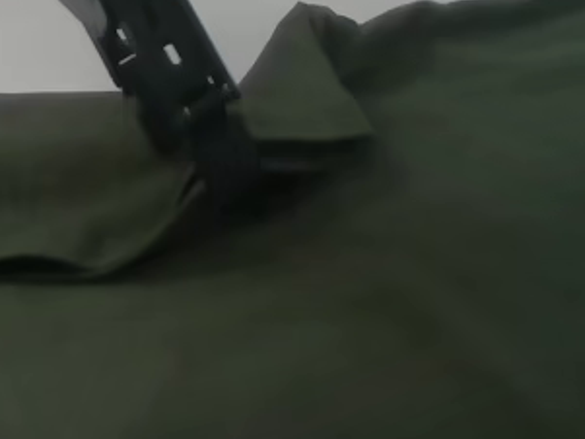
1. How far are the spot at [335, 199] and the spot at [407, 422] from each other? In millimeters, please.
Straight line: 108mm.
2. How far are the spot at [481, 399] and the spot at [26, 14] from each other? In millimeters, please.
Straight line: 332mm.
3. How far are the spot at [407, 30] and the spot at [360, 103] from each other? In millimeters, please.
Straight line: 60mm.
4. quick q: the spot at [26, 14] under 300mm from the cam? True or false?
False
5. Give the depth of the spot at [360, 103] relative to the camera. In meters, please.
The spot at [360, 103] sits about 0.456m away.
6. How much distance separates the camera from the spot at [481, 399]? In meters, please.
I'd estimate 0.322m.
